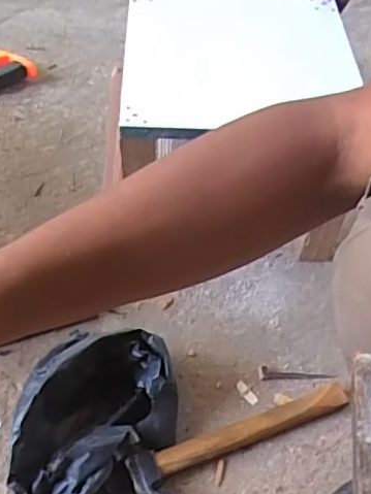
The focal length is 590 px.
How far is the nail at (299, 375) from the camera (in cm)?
67.5
